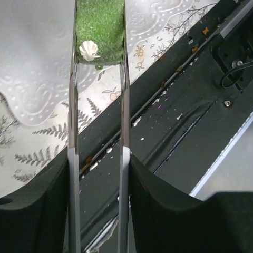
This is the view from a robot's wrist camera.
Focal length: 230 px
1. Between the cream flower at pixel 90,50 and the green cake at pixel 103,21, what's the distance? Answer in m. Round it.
0.02 m
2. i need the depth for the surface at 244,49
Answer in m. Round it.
0.33 m
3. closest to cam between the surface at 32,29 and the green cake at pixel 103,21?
The green cake at pixel 103,21
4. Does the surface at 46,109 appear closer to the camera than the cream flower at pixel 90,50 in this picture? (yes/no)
No
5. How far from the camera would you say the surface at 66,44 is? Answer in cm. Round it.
23 cm
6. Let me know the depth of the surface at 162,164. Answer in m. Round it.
0.28 m
